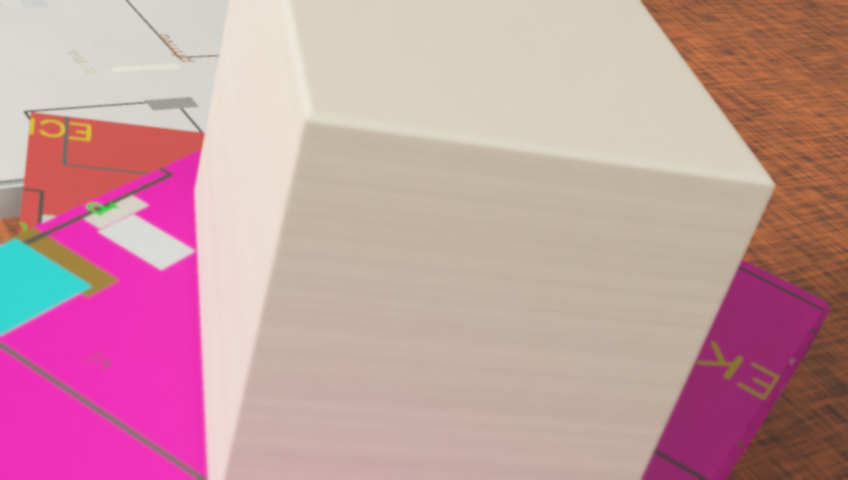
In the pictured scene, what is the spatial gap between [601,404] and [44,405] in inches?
3.25

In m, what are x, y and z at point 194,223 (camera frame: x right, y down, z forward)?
(-0.043, -0.003, 0.243)

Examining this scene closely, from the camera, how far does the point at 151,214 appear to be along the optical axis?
24.2 cm

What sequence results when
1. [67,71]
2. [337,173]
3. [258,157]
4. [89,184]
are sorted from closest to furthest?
[337,173]
[258,157]
[89,184]
[67,71]

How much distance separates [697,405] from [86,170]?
0.440 feet

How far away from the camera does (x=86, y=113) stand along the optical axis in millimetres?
335

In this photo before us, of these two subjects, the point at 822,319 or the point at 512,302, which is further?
the point at 822,319

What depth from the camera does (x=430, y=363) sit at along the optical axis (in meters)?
0.168

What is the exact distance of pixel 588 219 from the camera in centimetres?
15.9

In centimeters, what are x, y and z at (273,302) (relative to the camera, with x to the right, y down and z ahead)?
(-1.8, 0.8, 15.8)

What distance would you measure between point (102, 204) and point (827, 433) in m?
0.183

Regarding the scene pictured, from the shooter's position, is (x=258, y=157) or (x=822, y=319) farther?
(x=822, y=319)

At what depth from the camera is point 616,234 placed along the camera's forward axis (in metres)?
0.161

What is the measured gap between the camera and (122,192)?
245 millimetres

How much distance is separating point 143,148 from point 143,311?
76 mm

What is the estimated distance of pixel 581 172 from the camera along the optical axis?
15.5cm

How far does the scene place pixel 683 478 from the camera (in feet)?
0.707

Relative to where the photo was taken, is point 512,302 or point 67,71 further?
point 67,71

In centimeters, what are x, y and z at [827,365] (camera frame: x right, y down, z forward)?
(10.7, 3.3, 34.1)

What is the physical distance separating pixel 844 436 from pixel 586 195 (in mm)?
187

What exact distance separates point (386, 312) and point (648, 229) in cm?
3.4

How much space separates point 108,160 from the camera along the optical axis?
0.277m

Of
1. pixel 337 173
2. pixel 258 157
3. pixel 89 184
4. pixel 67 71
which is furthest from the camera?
pixel 67 71
